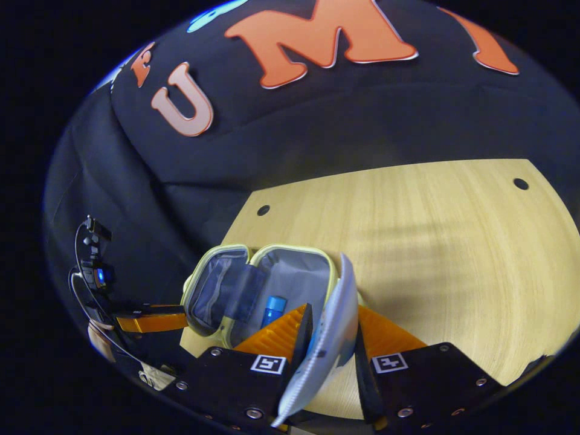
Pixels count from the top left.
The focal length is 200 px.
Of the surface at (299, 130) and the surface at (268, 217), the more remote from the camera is the surface at (268, 217).
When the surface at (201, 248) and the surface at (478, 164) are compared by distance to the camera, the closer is the surface at (478, 164).
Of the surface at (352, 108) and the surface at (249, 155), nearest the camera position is the surface at (352, 108).
